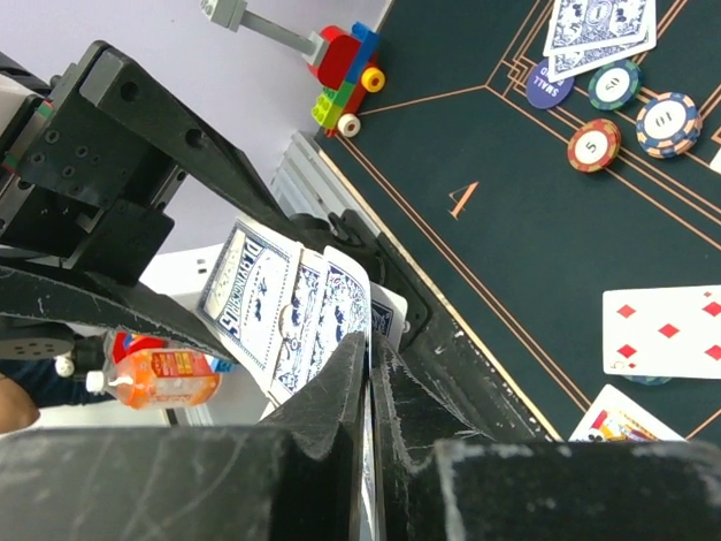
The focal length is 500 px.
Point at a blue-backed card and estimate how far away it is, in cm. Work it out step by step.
Position in the image: (593, 23)
Endpoints: (550, 28), (647, 28)
Apparent span = 647 − 550 = 97 px
Real span ≈ 8.5 cm
Depth = focal length × real span ÷ apparent span = 500 × 8.5 ÷ 97 = 43.8 cm
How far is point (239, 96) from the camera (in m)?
0.683
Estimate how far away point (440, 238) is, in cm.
53.5
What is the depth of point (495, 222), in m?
0.486
